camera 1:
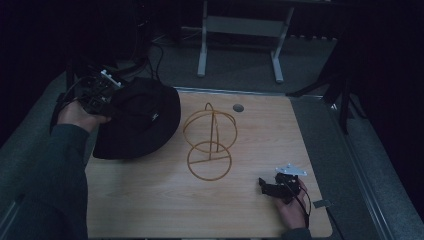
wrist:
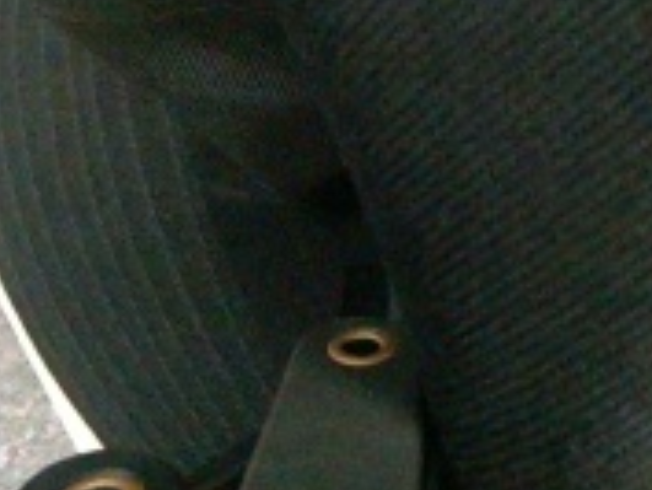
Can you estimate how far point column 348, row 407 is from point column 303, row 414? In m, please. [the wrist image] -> about 0.004 m
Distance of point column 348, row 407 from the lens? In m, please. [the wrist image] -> about 0.076 m
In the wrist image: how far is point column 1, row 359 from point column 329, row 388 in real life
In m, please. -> about 0.985 m
